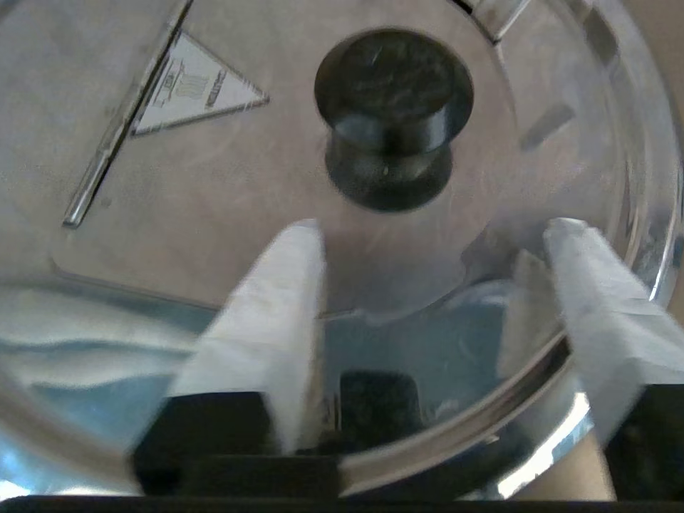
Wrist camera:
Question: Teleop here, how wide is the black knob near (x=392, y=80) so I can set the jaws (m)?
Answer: 0.041

